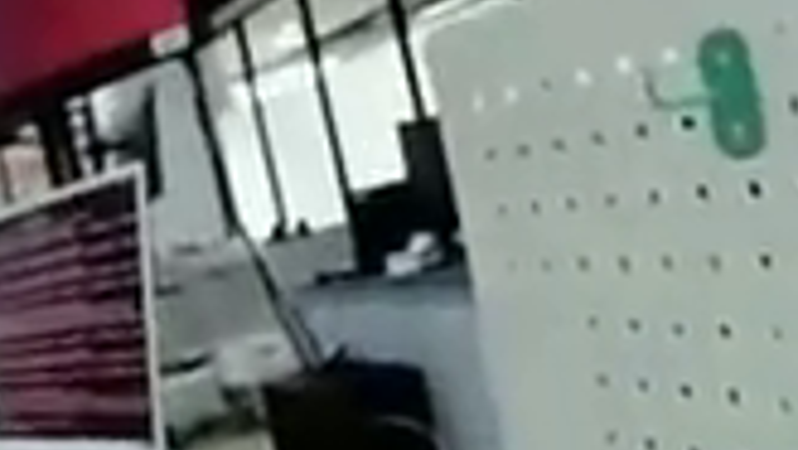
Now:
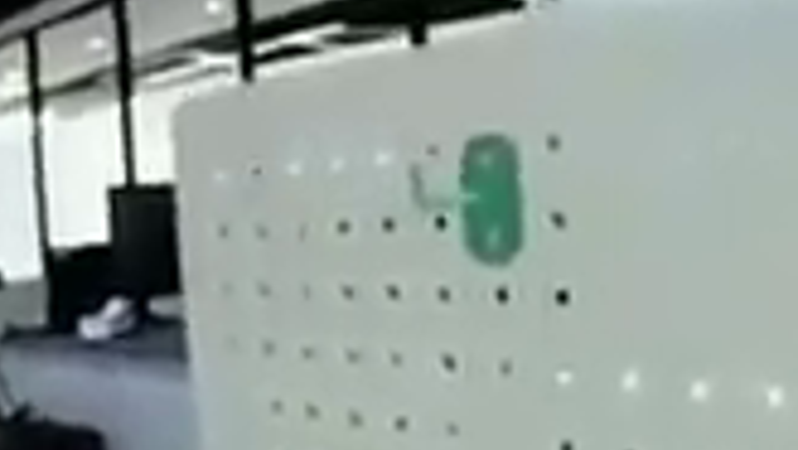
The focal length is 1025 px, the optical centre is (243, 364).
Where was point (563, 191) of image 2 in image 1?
[795, 76]
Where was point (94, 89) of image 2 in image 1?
[369, 30]
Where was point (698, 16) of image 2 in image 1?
out of view
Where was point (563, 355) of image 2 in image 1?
out of view
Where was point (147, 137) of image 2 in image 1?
[428, 71]
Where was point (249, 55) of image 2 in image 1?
out of view
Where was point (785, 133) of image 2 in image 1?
out of view
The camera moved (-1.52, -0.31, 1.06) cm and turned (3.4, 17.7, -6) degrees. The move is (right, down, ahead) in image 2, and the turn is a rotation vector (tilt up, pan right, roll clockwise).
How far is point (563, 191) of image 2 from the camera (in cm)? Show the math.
In image 1: (795, 76)
Lens distortion: too large to triangulate
Depth by eye ≈ 32.1 cm
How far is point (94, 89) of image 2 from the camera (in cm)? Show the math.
In image 1: (369, 30)
Lens distortion: too large to triangulate
Depth by eye ≈ 541.3 cm
